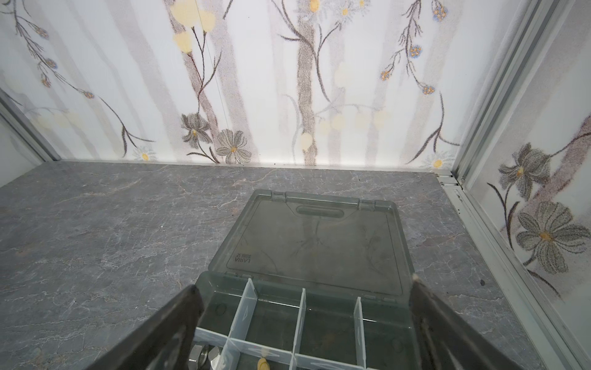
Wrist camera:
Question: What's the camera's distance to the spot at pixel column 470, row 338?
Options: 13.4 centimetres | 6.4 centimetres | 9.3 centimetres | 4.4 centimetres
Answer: 6.4 centimetres

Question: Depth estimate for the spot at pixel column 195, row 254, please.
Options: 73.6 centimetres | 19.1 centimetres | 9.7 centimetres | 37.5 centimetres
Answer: 37.5 centimetres

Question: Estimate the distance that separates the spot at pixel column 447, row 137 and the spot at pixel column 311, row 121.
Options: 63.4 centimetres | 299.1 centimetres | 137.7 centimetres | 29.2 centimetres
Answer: 29.2 centimetres

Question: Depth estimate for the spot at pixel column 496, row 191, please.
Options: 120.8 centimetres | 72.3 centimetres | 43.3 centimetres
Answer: 43.3 centimetres

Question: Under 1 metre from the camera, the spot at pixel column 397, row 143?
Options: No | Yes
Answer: Yes

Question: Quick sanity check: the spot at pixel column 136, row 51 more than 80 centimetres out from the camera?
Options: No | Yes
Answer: No

